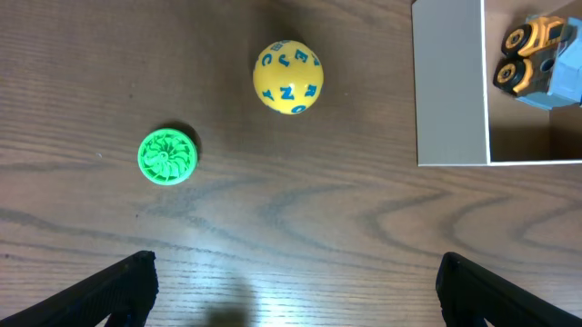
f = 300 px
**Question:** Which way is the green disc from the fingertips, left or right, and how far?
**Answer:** Left: 4 inches

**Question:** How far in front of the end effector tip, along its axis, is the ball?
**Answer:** 7 inches

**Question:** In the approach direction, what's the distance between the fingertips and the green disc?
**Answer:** 7 inches

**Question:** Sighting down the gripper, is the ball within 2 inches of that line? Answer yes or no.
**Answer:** Yes

